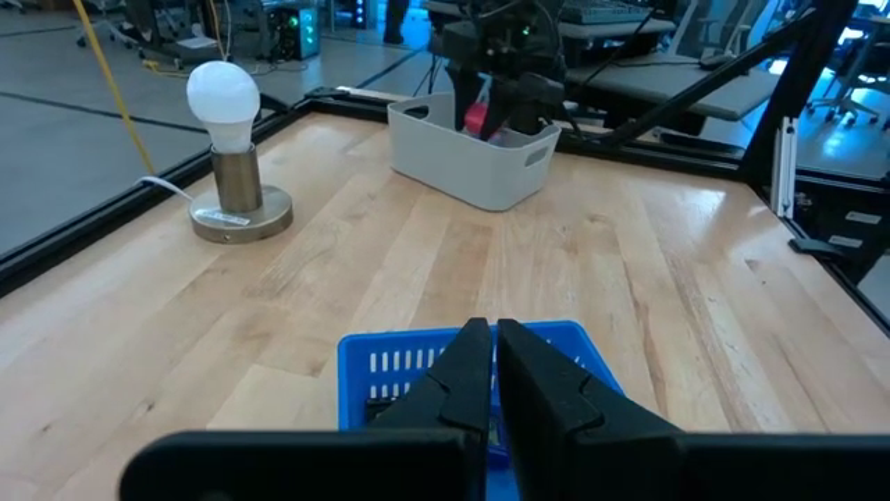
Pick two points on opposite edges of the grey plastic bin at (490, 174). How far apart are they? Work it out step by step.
True size: about 21.1 cm
Opposite edges: (389, 127), (546, 175)
Size in pixels = sqrt((546 - 389)^2 + (175 - 127)^2) = 164 px
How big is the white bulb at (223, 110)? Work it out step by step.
True size: about 7.8 cm
Opposite edges: (223, 61), (223, 152)
Size in pixels = 152 - 61 = 91 px
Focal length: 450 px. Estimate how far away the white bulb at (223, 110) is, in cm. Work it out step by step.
Depth = focal length * true size / size in pixels = 450 * 7.8 / 91 = 38.6 cm
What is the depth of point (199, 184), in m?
0.52
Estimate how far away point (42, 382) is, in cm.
28.2
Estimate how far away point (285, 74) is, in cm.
406.1
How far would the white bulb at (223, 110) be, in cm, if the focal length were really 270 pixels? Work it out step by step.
Depth = focal length * true size / size in pixels = 270 * 7.8 / 91 = 23.1 cm
